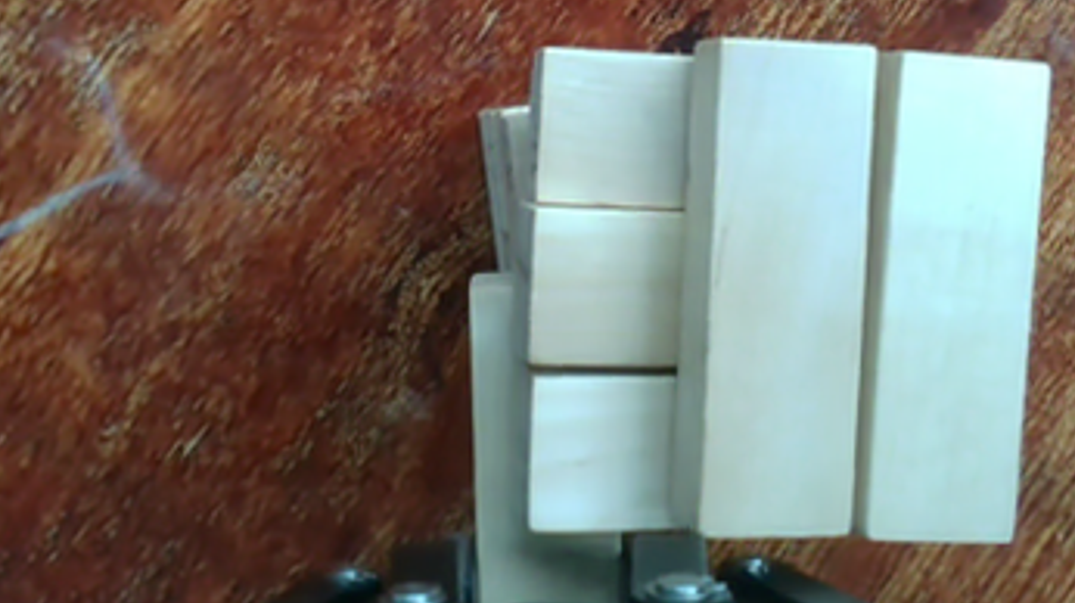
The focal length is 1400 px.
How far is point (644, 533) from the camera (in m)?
0.223
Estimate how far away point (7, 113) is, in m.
0.292
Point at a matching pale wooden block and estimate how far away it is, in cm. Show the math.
Pixel: (958, 147)
Edge pixels: (932, 543), (966, 56)
Span in pixels = √((966 − 932)² + (543 − 56)²) = 488 px
True span ≈ 7.6 cm
Depth = focal length × true span ÷ span in pixels = 1400 × 7.6 ÷ 488 = 21.8 cm
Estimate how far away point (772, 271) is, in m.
0.215
